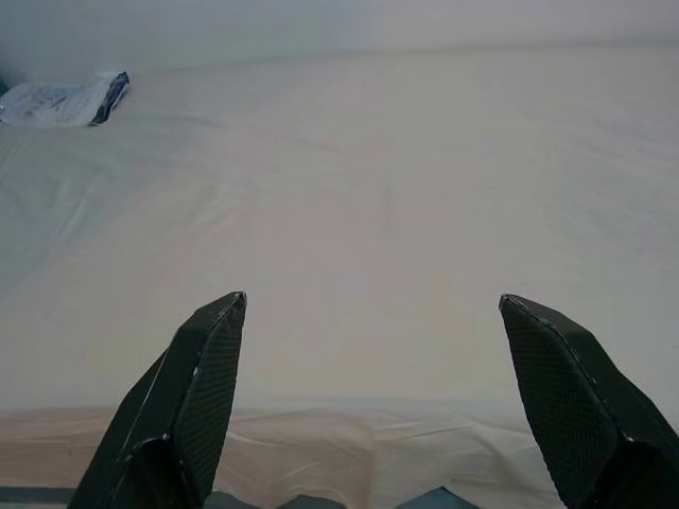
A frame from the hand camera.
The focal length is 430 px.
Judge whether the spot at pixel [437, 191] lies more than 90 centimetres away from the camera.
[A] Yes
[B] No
B
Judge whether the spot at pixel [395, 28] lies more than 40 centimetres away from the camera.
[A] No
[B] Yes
B
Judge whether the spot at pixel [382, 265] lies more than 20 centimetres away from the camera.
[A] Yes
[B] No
A
